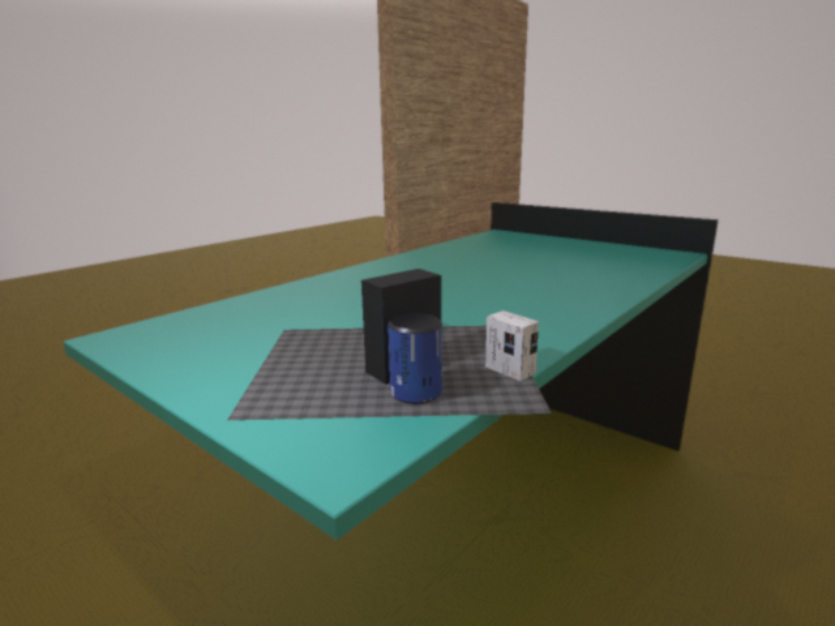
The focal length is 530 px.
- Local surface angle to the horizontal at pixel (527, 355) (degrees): 90
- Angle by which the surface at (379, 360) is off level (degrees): 90
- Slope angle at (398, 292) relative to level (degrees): 89
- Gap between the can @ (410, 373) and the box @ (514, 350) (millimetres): 102
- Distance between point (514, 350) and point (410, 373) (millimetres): 172
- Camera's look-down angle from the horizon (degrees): 19
